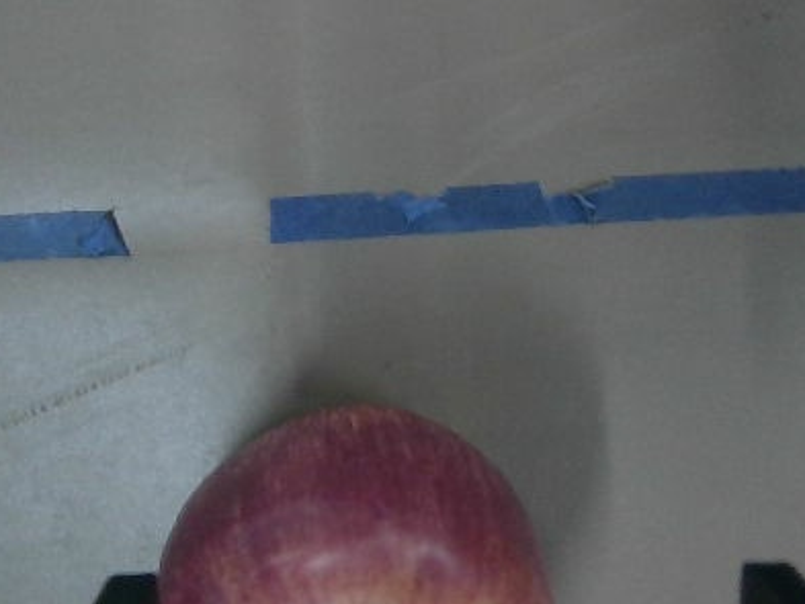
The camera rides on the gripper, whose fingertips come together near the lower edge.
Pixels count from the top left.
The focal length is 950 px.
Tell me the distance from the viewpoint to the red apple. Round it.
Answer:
approximately 6 inches
